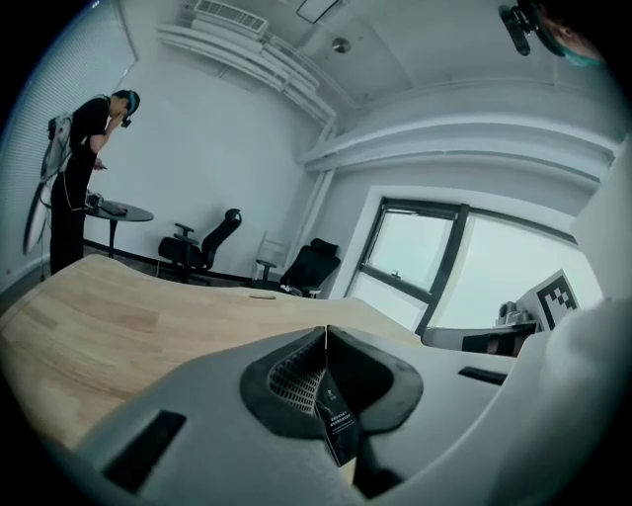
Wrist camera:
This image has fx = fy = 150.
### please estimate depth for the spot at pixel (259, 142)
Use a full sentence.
The camera is separated from the spot at pixel (259, 142) by 1.66 metres.

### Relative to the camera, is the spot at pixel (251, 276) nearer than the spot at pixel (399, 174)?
No

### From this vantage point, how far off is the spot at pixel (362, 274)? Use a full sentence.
The camera's distance to the spot at pixel (362, 274) comes out to 1.71 metres.

